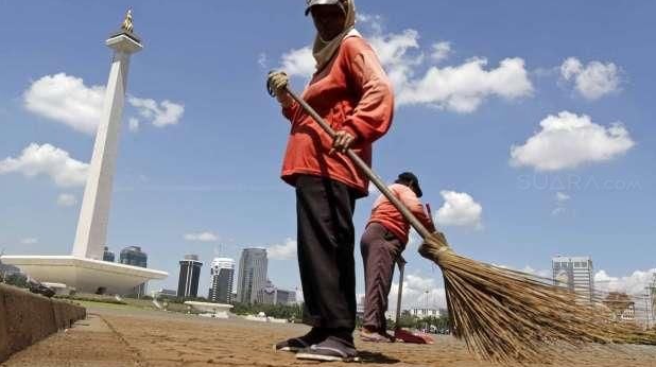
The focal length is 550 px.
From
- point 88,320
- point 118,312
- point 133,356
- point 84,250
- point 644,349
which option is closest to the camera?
point 133,356

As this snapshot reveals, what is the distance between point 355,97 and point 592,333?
1.61m

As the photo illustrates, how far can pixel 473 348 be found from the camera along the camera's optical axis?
2619 mm

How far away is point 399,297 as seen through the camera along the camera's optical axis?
18.8ft

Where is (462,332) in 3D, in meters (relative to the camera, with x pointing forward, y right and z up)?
(2.68, 0.65, -0.72)

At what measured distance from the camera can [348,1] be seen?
2920mm

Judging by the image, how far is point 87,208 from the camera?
42706mm

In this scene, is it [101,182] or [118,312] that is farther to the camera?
[101,182]

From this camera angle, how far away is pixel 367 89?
2.71 metres

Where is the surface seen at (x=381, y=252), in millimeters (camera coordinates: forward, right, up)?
(4748, 461, -597)

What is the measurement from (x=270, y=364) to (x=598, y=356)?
156 cm

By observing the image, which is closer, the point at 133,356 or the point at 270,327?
the point at 133,356

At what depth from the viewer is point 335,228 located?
267 cm

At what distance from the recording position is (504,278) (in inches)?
103

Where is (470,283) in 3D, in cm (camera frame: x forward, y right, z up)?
(265, 69, -48)

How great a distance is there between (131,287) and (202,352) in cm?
5160

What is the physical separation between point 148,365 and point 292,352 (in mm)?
1161

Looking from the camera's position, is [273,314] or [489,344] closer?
[489,344]

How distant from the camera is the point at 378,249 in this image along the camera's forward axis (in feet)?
15.6

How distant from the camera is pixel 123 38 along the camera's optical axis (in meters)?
47.3

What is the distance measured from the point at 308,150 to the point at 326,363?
1033 millimetres

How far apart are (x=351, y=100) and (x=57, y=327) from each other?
233 centimetres

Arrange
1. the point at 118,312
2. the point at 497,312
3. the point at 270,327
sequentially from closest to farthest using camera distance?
1. the point at 497,312
2. the point at 270,327
3. the point at 118,312
